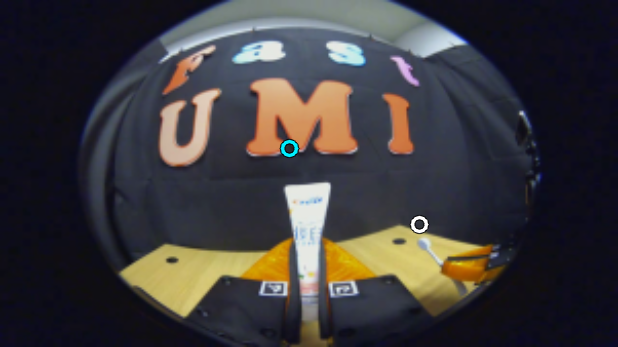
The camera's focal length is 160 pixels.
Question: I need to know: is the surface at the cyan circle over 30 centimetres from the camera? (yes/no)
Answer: Yes

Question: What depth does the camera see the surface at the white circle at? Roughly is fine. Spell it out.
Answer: Sixty-nine centimetres

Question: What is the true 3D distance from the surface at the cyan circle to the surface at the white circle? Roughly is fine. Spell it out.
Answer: Eighty-four centimetres

